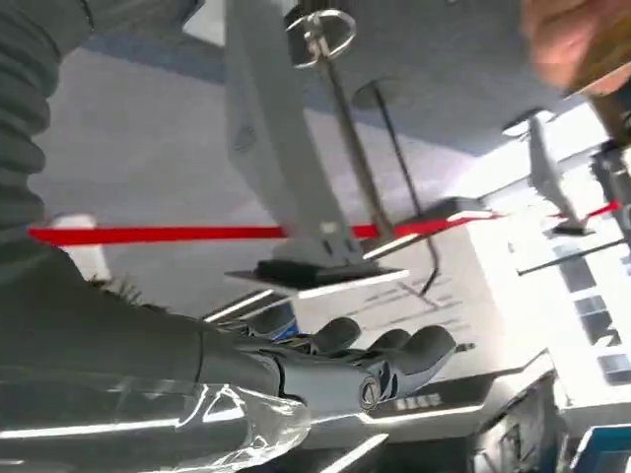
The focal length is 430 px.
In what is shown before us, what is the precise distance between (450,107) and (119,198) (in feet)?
7.011

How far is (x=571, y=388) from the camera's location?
4.901 m

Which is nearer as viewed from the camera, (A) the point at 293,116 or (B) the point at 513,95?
(A) the point at 293,116

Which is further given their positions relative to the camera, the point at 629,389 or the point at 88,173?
the point at 629,389

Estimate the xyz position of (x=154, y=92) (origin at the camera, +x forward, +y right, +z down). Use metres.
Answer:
(1.771, -0.661, -0.595)

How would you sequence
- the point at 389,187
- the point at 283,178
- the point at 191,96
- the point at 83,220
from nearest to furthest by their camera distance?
the point at 283,178 → the point at 191,96 → the point at 83,220 → the point at 389,187

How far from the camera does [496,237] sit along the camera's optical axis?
5301 mm

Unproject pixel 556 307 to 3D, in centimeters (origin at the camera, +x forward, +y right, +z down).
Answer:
(503.8, 291.4, 86.4)

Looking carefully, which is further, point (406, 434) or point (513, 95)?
point (406, 434)

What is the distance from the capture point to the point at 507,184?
5.365m

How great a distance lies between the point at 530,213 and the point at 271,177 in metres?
4.936

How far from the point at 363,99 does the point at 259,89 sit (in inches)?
45.89

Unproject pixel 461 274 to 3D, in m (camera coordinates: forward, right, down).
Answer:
(4.959, 1.723, 0.446)

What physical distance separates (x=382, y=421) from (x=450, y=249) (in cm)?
258.1

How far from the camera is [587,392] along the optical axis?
15.723ft

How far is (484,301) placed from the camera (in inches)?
189.21

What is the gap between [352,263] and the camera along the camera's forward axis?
3.973 ft

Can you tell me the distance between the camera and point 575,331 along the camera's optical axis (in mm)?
4906

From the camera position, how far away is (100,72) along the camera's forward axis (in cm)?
158.4

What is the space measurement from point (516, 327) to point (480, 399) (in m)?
0.929

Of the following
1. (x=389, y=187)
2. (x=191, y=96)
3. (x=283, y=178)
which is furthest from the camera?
(x=389, y=187)

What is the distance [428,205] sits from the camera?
5.161m

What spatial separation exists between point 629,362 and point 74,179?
216.76 inches
